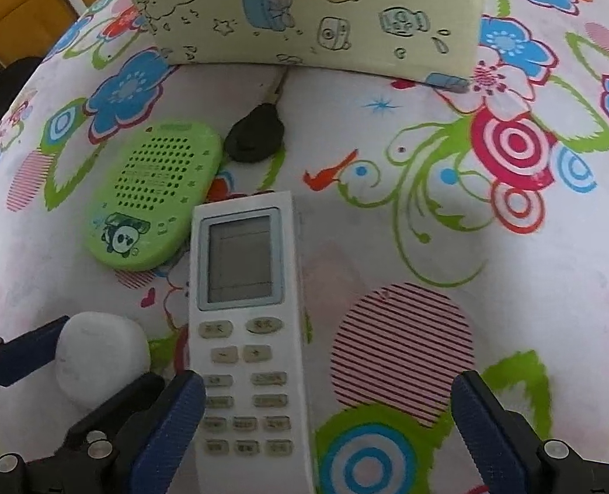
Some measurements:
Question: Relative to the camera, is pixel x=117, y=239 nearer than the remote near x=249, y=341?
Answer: No.

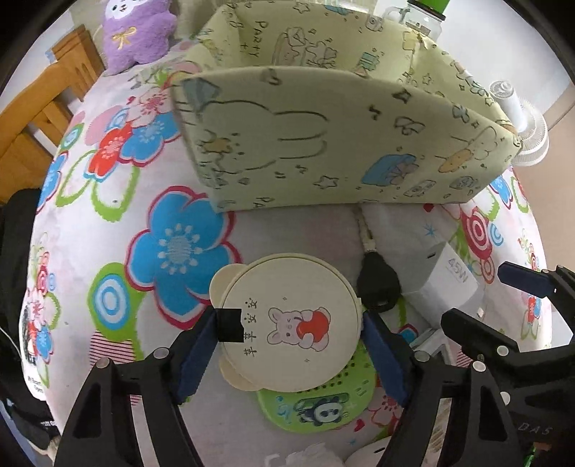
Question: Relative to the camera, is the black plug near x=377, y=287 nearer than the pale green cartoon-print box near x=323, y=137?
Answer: No.

